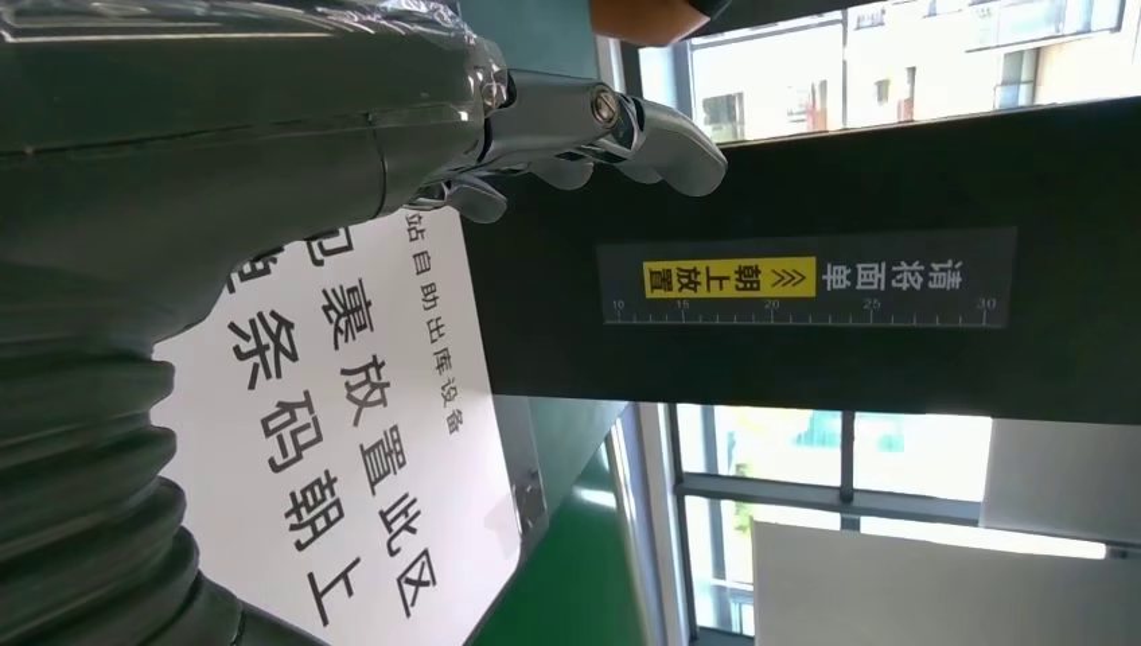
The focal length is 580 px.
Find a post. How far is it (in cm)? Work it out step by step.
Position in the image: (807, 284)
Edge pixels: (802, 137), (802, 407)
Span in pixels = 407 − 137 = 270 px
True span ≈ 14.8 cm
Distance from the camera = focal length × true span ÷ span in pixels = 580 × 14.8 ÷ 270 = 31.8 cm
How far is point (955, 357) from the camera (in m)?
0.292
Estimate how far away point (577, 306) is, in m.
0.371
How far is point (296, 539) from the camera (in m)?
0.263
